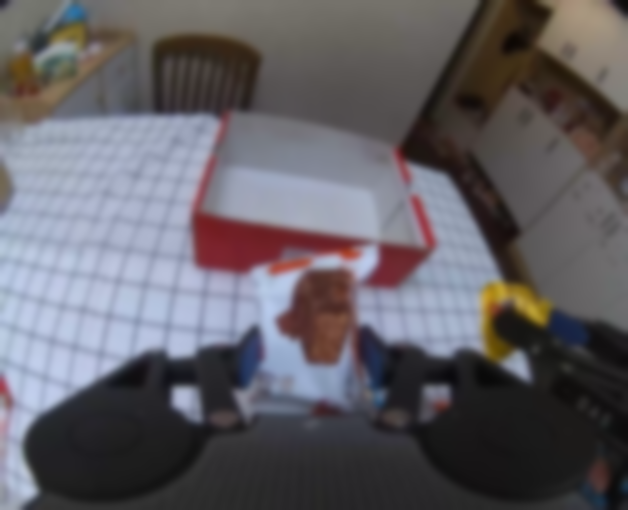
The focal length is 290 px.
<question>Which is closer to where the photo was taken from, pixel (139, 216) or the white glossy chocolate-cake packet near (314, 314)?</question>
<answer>The white glossy chocolate-cake packet near (314, 314)</answer>
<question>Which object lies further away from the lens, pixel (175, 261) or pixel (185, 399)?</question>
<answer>Pixel (175, 261)</answer>
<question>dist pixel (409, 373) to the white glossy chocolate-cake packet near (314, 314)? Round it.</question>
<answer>6 centimeters</answer>
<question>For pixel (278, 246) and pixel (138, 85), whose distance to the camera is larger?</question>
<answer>Pixel (138, 85)</answer>
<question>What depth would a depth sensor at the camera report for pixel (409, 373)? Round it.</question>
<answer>8 centimeters</answer>
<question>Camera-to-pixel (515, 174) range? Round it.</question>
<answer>175 centimeters</answer>
